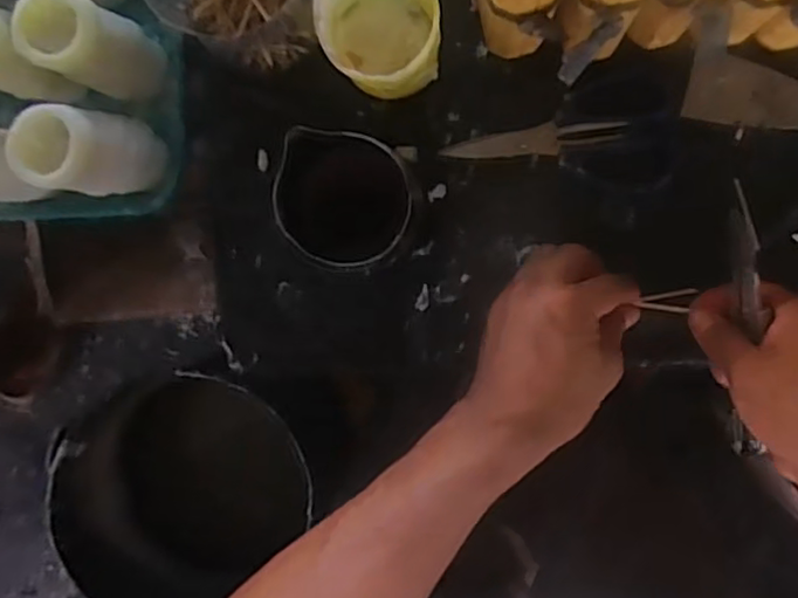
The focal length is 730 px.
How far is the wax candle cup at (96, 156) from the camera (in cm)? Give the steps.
Edge pixels: (5, 138), (166, 167)
Actual size ≈ 11.4 cm
Size in the image = √((166 - 5)² + (167 - 138)²) = 164 px
Distance = focal length · actual size / size in the image = 730 · 11.4 / 164 = 50.7 cm
